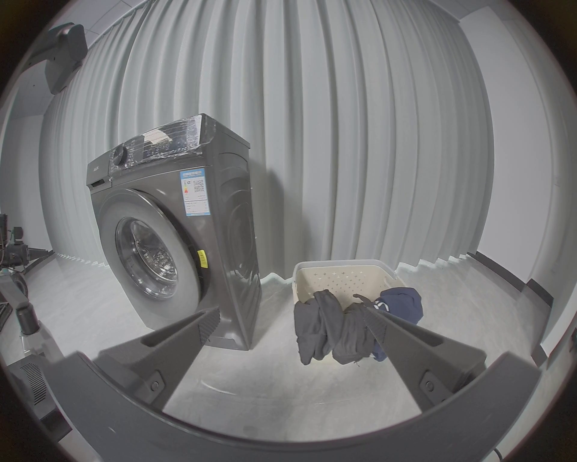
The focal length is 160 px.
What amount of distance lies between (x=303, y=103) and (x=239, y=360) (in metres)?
1.306

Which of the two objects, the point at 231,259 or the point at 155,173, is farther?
the point at 231,259

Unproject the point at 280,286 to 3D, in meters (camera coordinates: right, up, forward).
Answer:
(-0.051, -0.362, 0.975)

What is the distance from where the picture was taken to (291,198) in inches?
33.69

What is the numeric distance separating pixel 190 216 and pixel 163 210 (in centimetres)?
8.7

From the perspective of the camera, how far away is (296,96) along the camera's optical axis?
2.255ft

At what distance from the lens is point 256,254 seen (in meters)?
0.771

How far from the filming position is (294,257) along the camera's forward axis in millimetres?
998

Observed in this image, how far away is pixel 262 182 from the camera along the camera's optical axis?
0.858 m

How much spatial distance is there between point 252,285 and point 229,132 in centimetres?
60.6

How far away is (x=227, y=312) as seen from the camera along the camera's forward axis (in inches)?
17.74

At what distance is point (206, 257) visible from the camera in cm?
38.2

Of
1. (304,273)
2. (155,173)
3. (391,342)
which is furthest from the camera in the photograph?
(304,273)

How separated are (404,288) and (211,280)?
1.924ft

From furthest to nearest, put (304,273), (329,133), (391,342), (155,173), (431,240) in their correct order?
(431,240) > (329,133) > (304,273) > (155,173) > (391,342)

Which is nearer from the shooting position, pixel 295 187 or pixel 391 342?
pixel 391 342

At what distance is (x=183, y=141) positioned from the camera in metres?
0.277

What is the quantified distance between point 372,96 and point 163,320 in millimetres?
1581

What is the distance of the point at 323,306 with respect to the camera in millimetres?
366

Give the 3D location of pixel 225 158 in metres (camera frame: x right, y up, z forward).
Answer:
(-0.178, 0.203, 0.400)

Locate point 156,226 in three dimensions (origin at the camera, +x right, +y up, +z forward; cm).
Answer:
(-33.1, 1.2, 32.0)

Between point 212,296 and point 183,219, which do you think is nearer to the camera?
point 183,219

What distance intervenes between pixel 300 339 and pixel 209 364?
465mm
